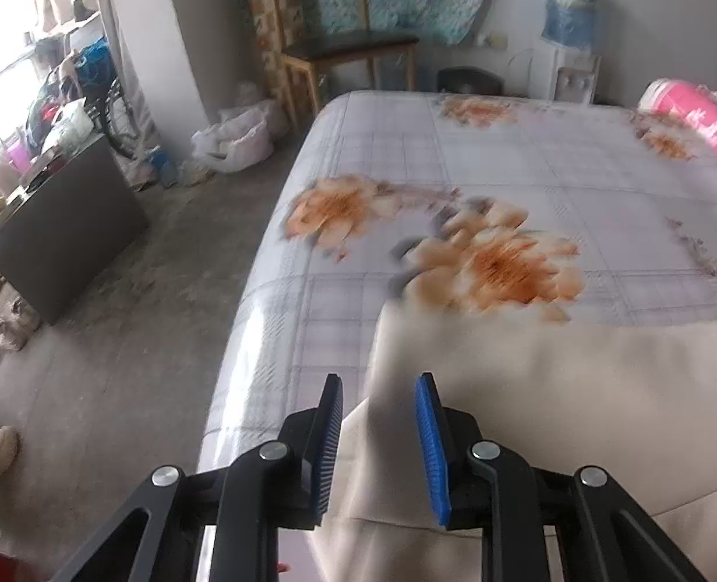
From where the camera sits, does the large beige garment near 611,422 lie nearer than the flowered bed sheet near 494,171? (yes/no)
Yes.

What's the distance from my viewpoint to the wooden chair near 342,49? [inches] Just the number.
37

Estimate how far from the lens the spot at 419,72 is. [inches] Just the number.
57

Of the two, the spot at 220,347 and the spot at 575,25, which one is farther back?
spot at 575,25

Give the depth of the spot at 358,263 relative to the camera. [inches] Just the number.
9

